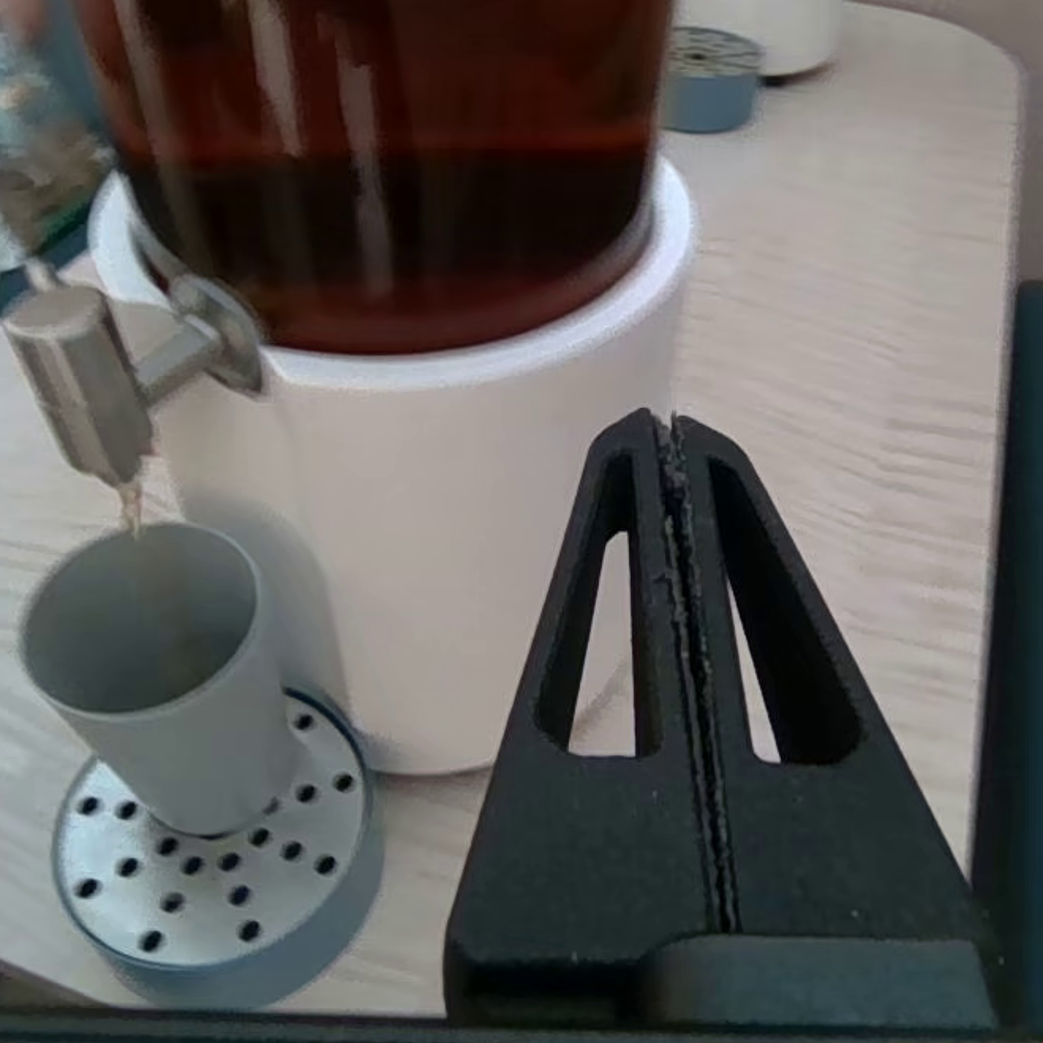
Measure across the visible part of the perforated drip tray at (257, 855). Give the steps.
Physical size ≈ 11.2 cm
Endpoints: (73, 918), (373, 817)
Size in the image = √((373 - 73)² + (918 - 817)²) = 317 px
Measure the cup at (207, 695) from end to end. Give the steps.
Physical size ≈ 11.8 cm
Endpoints: (77, 550), (286, 783)
Size in the image = √((286 - 77)² + (783 - 550)²) = 313 px
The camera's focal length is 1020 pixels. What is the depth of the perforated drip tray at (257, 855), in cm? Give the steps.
Depth = focal length · physical size / size in the image = 1020 · 11.2 / 317 = 36.0 cm
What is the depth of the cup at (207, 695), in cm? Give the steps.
Depth = focal length · physical size / size in the image = 1020 · 11.8 / 313 = 38.5 cm
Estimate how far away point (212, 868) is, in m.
0.385
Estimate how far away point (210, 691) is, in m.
0.320
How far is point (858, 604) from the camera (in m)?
0.541
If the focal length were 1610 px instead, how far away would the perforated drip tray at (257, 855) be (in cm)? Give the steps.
Depth = focal length · physical size / size in the image = 1610 · 11.2 / 317 = 56.9 cm
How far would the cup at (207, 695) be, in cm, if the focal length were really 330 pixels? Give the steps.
Depth = focal length · physical size / size in the image = 330 · 11.8 / 313 = 12.4 cm
